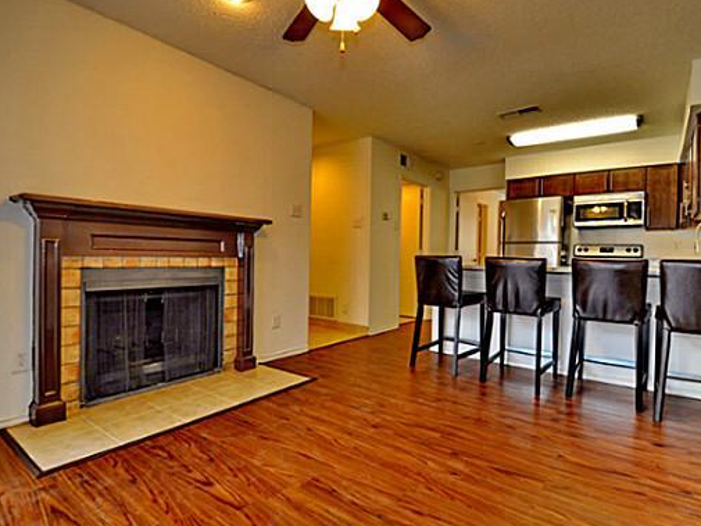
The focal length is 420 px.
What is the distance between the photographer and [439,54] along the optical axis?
10.0 feet

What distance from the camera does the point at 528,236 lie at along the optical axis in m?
5.69

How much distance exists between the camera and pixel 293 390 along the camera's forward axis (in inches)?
124

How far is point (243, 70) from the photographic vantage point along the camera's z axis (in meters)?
3.42

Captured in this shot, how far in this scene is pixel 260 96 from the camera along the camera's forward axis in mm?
3761

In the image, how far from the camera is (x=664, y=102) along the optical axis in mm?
3812

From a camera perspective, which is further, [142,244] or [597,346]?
[597,346]

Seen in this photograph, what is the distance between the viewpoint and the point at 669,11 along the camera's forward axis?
2.43 metres

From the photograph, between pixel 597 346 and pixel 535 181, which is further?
pixel 535 181

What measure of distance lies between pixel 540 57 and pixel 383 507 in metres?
3.13

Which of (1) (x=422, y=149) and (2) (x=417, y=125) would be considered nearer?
(2) (x=417, y=125)

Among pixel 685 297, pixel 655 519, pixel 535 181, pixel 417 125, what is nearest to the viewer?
pixel 655 519

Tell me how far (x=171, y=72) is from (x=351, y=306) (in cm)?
330

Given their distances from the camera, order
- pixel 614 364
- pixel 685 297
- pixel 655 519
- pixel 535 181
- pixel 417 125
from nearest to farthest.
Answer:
1. pixel 655 519
2. pixel 685 297
3. pixel 614 364
4. pixel 417 125
5. pixel 535 181

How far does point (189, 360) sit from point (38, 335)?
1058mm

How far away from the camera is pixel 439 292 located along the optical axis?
3715 mm

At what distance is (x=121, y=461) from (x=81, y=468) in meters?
0.16

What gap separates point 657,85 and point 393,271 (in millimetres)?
3435

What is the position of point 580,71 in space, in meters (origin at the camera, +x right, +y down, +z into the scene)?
(1.85, -1.53, 3.26)

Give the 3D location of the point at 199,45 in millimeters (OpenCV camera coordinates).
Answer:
(-1101, -1594, 3042)

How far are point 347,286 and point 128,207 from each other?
314cm

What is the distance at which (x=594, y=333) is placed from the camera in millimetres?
3463

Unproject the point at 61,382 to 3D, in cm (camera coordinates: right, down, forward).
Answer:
(-172, 71, 255)
